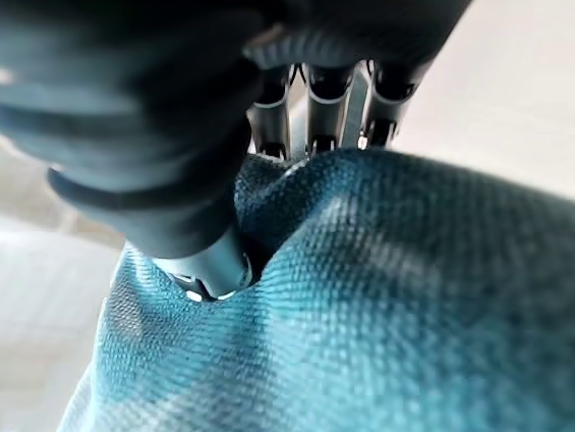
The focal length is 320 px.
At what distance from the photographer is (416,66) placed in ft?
0.380

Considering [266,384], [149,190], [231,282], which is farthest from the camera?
[231,282]

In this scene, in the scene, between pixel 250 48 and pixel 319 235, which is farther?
pixel 319 235

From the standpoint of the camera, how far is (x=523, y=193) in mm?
72

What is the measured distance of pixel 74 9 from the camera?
0.040 metres

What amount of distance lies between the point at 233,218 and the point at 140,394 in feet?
0.211

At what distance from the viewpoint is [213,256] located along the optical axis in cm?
9.6

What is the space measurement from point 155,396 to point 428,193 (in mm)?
97

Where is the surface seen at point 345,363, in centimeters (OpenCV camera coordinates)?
(1.2, 3.1, 6.9)

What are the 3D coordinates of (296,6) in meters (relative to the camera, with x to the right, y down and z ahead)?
(0.002, -0.043, 0.069)

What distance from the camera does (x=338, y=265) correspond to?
81mm

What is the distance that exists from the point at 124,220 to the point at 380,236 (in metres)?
0.060

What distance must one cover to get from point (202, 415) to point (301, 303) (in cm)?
4.2

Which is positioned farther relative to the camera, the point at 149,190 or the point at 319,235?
the point at 319,235

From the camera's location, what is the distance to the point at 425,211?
0.079 meters

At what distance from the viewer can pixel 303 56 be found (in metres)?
0.091

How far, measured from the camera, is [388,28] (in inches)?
3.68

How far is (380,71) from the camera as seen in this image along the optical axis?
124mm

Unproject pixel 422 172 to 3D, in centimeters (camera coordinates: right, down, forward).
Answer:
(3.4, -1.1, 8.5)

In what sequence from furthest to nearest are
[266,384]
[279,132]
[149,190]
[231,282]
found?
1. [279,132]
2. [231,282]
3. [266,384]
4. [149,190]

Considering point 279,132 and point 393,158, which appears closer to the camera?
point 393,158

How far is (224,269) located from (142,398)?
48 mm

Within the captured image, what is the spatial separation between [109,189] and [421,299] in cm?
6.6
